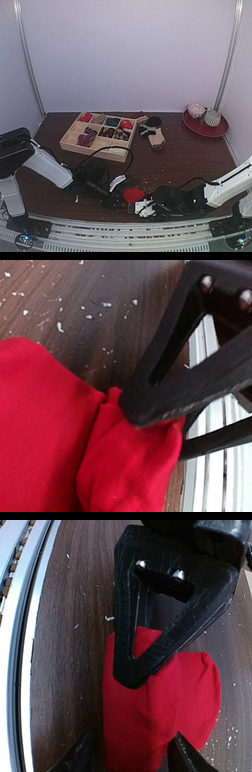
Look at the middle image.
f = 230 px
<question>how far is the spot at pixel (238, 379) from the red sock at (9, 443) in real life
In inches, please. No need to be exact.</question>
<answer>About 3 inches.</answer>
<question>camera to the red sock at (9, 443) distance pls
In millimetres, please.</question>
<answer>I'd say 79 millimetres.</answer>
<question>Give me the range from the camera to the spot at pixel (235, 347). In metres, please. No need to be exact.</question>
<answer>It's about 0.07 metres away.</answer>
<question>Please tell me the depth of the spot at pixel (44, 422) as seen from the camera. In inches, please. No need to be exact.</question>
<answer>Roughly 4 inches.</answer>
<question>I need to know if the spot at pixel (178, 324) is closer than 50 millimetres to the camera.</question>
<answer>no</answer>
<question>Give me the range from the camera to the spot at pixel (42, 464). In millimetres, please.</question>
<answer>It's 86 millimetres away.</answer>
